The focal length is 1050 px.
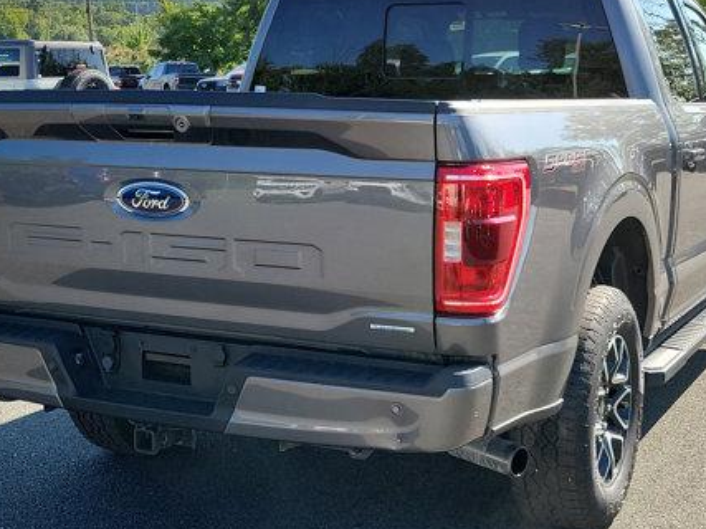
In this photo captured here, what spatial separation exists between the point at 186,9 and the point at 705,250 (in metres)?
54.5

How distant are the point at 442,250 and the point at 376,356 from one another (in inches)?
15.2

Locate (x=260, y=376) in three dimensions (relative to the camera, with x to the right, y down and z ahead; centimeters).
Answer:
(-26, 32, 298)

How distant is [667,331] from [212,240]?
2446mm

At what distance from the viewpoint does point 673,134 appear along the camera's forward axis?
426cm

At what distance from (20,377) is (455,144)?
1.60 m

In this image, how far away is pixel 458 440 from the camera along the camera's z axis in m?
2.84

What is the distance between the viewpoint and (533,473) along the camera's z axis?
138 inches

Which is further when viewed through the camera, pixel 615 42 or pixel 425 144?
pixel 615 42

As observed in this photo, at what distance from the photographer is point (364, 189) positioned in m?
2.84

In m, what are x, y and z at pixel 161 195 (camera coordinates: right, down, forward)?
(-0.56, -0.20, 3.09)

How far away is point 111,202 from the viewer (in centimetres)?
317

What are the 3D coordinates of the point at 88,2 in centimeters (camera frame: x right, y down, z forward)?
(-1790, -1772, 7135)

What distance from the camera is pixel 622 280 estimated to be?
409cm

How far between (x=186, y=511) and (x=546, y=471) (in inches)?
53.2

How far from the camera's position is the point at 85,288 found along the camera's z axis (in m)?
3.30

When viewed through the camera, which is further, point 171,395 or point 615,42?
point 615,42

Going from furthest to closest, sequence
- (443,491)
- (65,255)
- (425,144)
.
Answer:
(443,491) → (65,255) → (425,144)

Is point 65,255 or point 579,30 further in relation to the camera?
point 579,30

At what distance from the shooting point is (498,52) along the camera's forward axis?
4.52 m

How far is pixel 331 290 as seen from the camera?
9.62 ft

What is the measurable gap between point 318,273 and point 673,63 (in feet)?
8.23

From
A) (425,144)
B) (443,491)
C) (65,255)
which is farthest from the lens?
(443,491)
